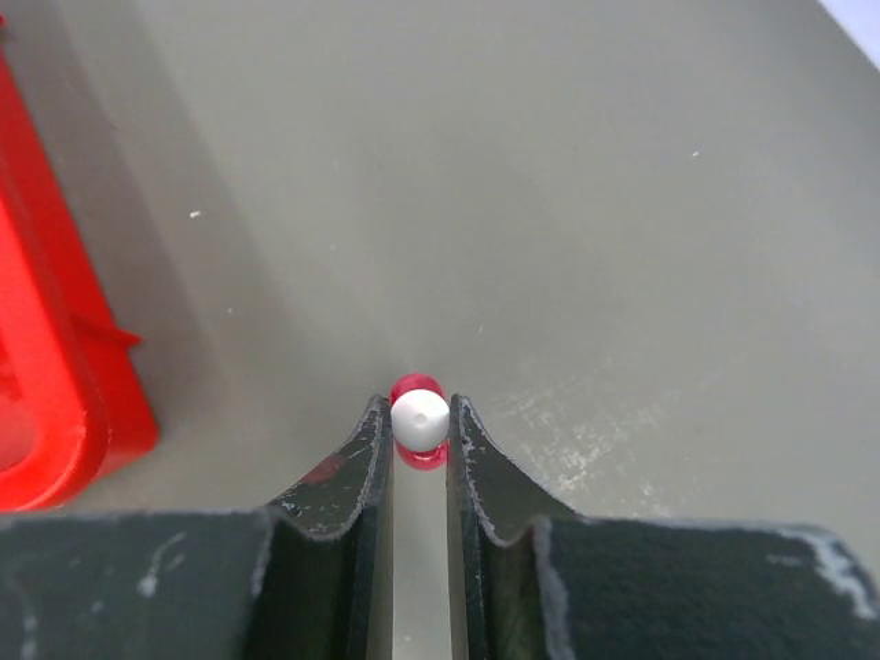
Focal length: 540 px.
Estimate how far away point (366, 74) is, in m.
0.256
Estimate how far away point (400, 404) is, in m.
0.160
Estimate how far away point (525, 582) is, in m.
0.042
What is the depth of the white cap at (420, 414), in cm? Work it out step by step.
True size: about 1.8 cm
Edges: (420, 389), (420, 451)
Apparent size = 451 - 389 = 62 px
Depth = focal length * true size / apparent size = 540 * 1.8 / 62 = 15.7 cm
